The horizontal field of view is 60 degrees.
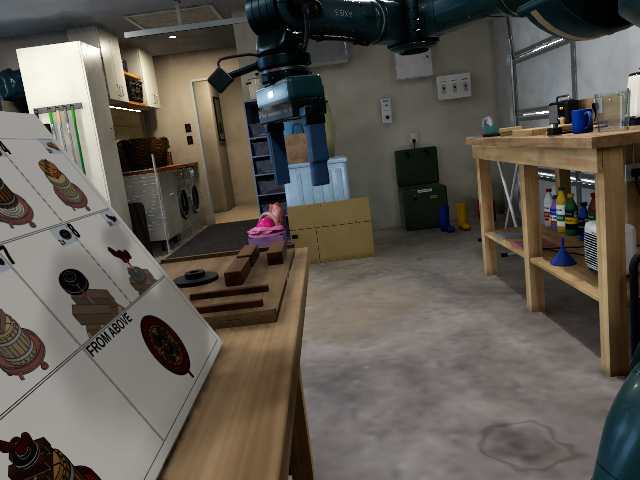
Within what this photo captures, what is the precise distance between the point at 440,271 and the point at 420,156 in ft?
7.063

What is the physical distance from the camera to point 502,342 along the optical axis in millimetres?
2530

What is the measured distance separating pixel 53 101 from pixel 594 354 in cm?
497.1

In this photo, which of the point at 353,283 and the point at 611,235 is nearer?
the point at 611,235

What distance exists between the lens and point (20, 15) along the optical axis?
4.940m

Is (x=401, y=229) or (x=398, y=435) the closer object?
(x=398, y=435)

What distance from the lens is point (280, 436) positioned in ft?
1.309

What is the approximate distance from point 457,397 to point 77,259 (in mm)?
1868

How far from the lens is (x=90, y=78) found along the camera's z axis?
5.234m

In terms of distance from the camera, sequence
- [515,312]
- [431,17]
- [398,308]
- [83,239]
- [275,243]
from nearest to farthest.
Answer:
[83,239] < [431,17] < [275,243] < [515,312] < [398,308]

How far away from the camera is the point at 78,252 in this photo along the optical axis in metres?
0.454

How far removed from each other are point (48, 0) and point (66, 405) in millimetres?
5216

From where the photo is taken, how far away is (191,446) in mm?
400

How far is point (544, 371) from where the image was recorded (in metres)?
2.196

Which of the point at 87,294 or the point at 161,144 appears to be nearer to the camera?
the point at 87,294

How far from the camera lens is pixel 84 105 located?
17.039 feet

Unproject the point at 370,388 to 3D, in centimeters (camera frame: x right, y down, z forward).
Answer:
(20.4, 60.0, 223.8)

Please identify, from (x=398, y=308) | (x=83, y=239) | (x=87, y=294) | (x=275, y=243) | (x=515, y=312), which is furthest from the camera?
(x=398, y=308)

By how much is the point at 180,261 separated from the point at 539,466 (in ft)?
4.014

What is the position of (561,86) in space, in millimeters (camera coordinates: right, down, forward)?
(1772, -1126, 4064)

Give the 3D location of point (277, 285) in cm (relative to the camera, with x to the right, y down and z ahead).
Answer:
(-6.1, 6.5, 79.4)

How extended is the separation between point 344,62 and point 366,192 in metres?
1.346

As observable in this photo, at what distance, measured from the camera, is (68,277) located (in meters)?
0.418
